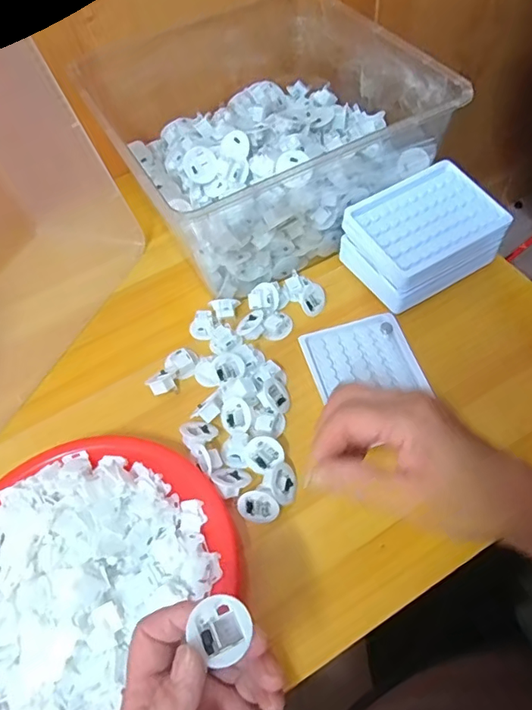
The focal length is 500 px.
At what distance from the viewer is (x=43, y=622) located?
1.138ft

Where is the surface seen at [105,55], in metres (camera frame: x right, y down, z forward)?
(-0.179, -0.334, 0.566)

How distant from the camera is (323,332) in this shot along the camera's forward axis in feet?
1.609

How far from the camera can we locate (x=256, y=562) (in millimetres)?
378

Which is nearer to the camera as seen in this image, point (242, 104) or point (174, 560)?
point (174, 560)

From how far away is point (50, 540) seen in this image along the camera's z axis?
1.225ft

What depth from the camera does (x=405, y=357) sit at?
46.0cm

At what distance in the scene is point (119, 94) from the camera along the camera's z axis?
1.966 ft

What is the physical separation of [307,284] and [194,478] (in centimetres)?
23.0

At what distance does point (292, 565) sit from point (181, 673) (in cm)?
15.8

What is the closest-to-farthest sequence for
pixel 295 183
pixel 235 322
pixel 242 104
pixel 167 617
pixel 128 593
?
pixel 167 617
pixel 128 593
pixel 295 183
pixel 235 322
pixel 242 104

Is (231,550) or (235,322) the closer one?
(231,550)

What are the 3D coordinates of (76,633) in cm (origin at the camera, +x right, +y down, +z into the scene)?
(-13.1, 19.2, 34.0)

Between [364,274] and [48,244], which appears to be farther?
[48,244]

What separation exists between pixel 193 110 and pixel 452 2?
45.9 centimetres

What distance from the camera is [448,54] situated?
0.854 meters

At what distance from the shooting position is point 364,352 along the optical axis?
47.3cm

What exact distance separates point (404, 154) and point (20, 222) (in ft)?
1.456

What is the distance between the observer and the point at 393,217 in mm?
484

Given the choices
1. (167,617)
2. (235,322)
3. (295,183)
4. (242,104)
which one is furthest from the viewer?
(242,104)

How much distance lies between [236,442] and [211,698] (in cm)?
19.6

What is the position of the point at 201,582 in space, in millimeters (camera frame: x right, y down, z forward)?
(-48, 170, 367)

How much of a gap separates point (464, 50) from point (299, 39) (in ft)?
1.306
